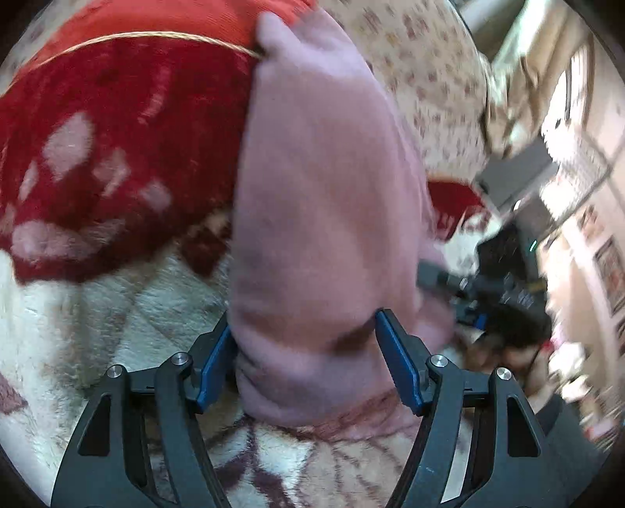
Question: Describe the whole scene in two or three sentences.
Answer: A piece of soft pink fabric lies on a plush, patterned cream and red cover, with a two-fingered gripper with blue pads reaching toward it. Another dark gripper-like device is held by a hand on the right. Behind them are a floral-patterned surface and a blurry room with pictures on the wall.

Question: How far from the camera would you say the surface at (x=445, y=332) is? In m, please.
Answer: About 0.167 m.

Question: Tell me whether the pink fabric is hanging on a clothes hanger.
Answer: No, it isn't.

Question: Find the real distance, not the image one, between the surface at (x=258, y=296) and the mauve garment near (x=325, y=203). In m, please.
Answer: About 0.045 m.

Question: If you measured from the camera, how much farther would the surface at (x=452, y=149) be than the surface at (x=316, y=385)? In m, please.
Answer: About 0.393 m.

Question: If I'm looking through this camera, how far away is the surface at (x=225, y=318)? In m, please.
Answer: About 0.099 m.

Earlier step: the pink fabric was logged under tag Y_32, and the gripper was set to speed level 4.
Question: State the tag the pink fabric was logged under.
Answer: Y_32

